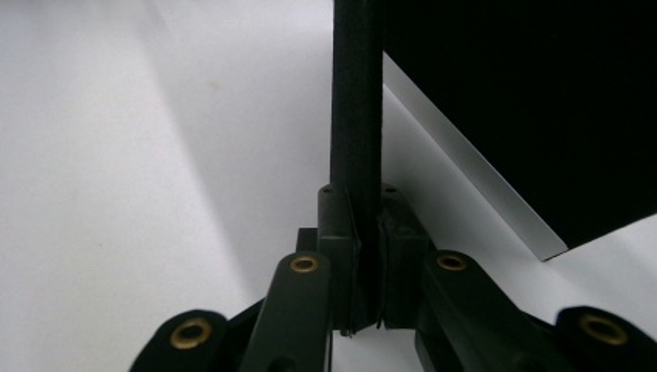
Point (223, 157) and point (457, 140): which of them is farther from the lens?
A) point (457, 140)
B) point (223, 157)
B

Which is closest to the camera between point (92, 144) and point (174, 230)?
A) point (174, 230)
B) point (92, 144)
A

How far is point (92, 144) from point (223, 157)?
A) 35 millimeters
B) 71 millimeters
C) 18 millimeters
B

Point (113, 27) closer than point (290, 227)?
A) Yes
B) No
B

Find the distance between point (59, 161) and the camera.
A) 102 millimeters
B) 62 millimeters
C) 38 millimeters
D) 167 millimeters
D

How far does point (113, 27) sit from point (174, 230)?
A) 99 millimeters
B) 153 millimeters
B

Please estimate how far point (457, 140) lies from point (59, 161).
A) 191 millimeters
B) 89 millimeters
A

